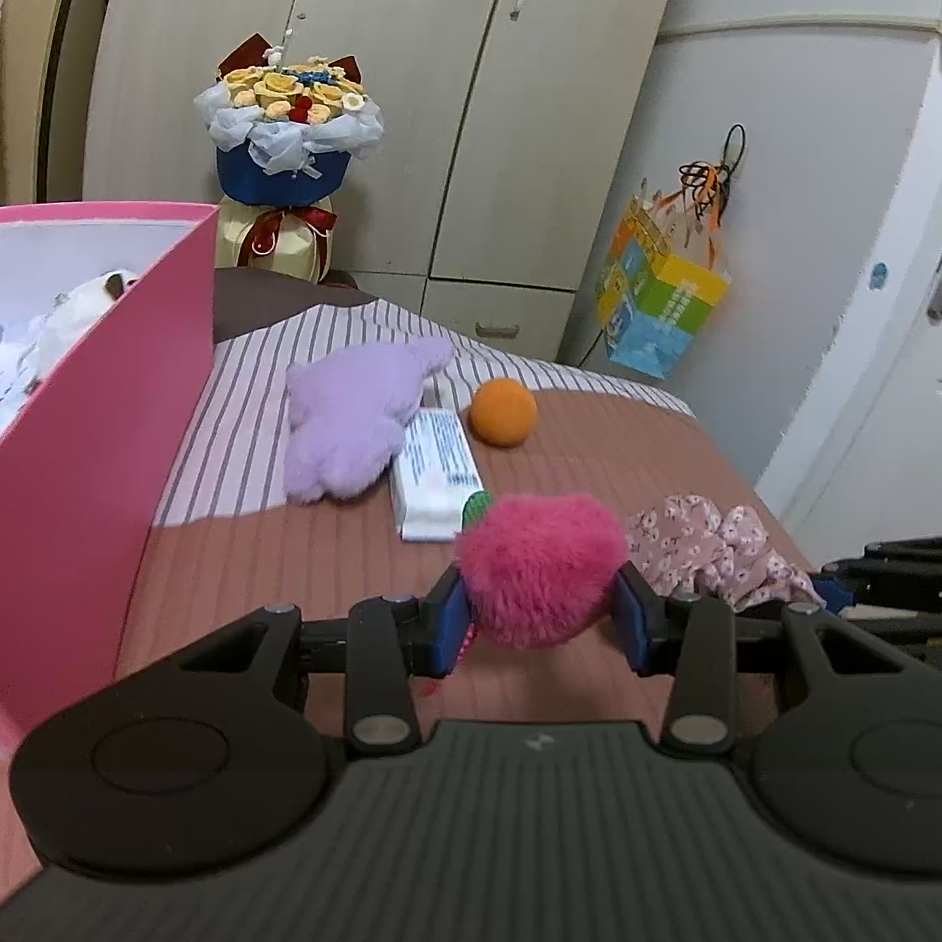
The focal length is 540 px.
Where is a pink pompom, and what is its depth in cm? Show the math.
Position in the image: (540, 561)
Opposite edges: (463, 576), (624, 562)
Size in the image = sqrt((624 - 463)**2 + (576 - 562)**2) = 162 px
Physical size ~ 4.3 cm
Depth = focal length * physical size / size in the image = 540 * 4.3 / 162 = 14.3 cm
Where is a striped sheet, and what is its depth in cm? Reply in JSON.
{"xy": [226, 472], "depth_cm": 23.9}
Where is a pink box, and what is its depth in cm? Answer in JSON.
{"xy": [109, 417], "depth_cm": 14.2}
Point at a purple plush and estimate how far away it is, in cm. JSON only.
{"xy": [355, 400], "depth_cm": 25.4}
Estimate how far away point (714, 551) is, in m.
0.21
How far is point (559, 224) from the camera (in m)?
1.04
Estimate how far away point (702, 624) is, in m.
0.09
